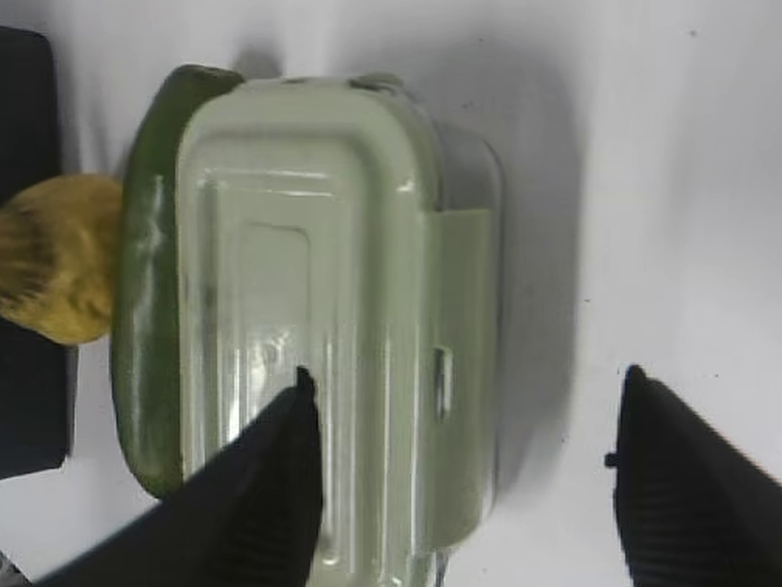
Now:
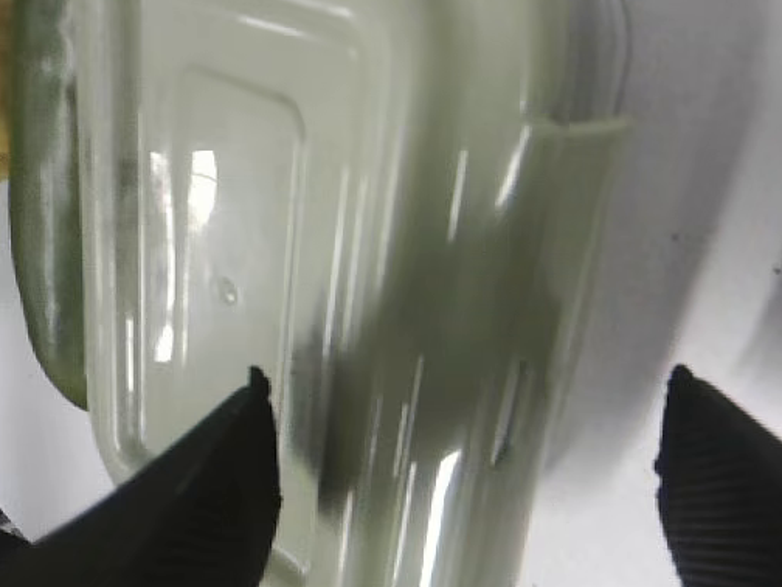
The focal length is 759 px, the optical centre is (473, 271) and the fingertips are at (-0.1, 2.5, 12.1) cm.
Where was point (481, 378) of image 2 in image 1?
[416, 360]
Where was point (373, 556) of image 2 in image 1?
[372, 500]
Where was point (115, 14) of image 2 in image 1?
[203, 203]
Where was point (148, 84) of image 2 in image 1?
[222, 240]
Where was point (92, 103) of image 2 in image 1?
[189, 256]
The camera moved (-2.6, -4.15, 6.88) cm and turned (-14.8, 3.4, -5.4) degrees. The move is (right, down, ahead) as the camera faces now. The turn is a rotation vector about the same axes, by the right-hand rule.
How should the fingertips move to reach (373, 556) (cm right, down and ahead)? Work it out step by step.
In image 1: (372, 500)
Lens distortion: small
Corrected for the turn = (372, 500) rotated by (14.8, -3.4, 5.4) degrees = (319, 287)
Parallax in y = 287 - 556 = -269 px
Pixels from centre = 287 - 271 = 16 px
Depth = (focal length * move down - pixels from centre * move ahead) / parallax = (759 * (-4.15) - 16 * 6.88) / (-269) = (-3149.85 - 110.08) / (-269) = -3259.93 / (-269) = 12.1 cm
Right of the camera = (x - centre x) * depth / focal length = (373 - 473) * 12.1 / 759 = -1.6 cm
Down from the camera = (y - centre y) * depth / focal length = (556 - 271) * 12.1 / 759 = 4.5 cm
From the fingertips = (right, down, depth) - fingertips = (-1.6, 4.5, 12.1) - (-0.1, 2.5, 12.1) = (-1.5, 2.0, 0.0) cm
Would closing now pinch that exact spot? maybe
